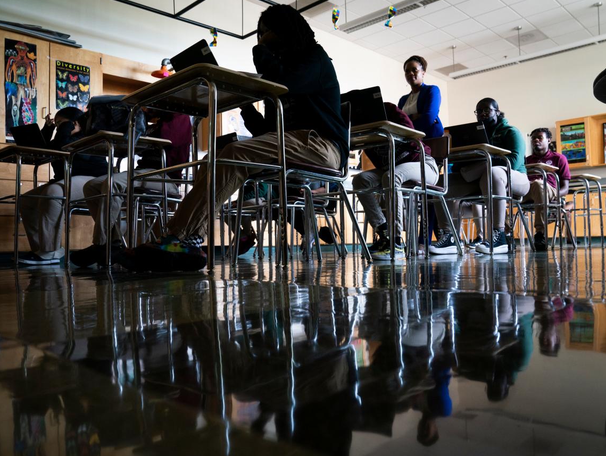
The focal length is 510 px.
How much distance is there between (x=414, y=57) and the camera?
3.89 meters

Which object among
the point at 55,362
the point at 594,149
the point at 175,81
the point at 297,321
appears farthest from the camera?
the point at 594,149

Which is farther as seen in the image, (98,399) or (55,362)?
(55,362)

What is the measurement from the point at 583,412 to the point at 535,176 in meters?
5.41

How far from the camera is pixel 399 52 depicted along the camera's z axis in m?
9.58

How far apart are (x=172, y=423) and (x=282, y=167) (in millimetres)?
1794

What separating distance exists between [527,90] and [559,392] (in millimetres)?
11297

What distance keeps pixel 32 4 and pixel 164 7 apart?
158 centimetres

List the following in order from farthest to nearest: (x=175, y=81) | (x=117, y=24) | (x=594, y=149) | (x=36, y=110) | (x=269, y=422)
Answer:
1. (x=594, y=149)
2. (x=117, y=24)
3. (x=36, y=110)
4. (x=175, y=81)
5. (x=269, y=422)

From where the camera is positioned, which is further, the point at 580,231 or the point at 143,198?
the point at 580,231

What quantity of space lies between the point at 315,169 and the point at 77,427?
2.02 m

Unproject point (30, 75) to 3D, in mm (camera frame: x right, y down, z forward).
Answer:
(-2706, -1513, 5011)

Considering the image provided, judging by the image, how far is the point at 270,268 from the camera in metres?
1.93

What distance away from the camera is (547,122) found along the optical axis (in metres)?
10.0

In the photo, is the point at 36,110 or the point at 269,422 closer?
the point at 269,422

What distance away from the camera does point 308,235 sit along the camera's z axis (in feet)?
9.96

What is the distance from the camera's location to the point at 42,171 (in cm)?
491

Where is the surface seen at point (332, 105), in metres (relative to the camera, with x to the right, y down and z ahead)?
(0.13, -0.53, 2.23)

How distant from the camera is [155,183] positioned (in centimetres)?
333

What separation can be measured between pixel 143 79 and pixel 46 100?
4.15 feet

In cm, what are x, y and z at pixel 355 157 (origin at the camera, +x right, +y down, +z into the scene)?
(88, -120, 866)

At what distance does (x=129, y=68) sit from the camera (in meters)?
5.87

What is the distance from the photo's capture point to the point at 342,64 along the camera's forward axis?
884cm
